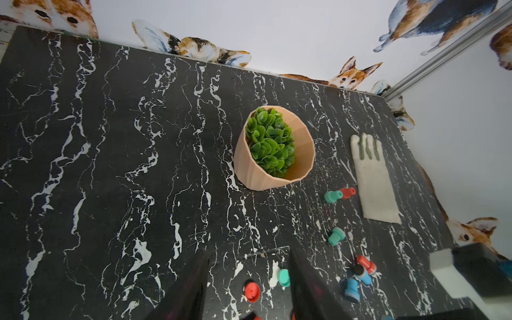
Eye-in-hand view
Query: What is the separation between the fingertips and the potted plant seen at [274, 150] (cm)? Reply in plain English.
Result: Straight-line range from the fingertips to the potted plant seen at [274, 150]: 20.1 cm.
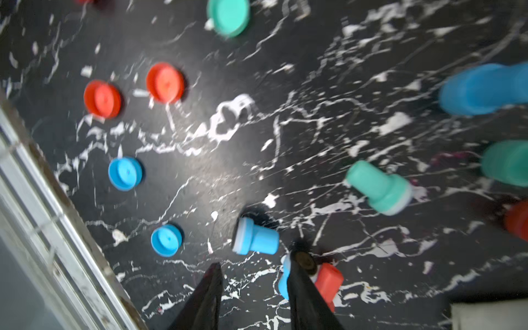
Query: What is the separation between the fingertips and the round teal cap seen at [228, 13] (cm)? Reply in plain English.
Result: Straight-line range from the fingertips to the round teal cap seen at [228, 13]: 15.3 cm.
